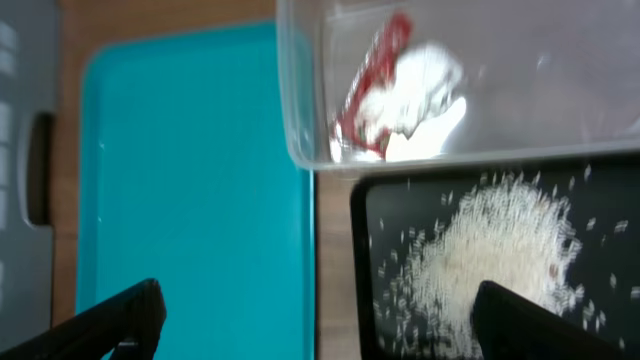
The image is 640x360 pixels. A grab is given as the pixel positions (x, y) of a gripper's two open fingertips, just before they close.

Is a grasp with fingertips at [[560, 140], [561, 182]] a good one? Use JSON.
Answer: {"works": false, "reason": "off_balance"}

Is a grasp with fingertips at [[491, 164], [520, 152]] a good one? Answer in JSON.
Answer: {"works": false, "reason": "too_narrow"}

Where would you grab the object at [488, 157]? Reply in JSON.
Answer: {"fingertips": [[476, 145], [479, 176]]}

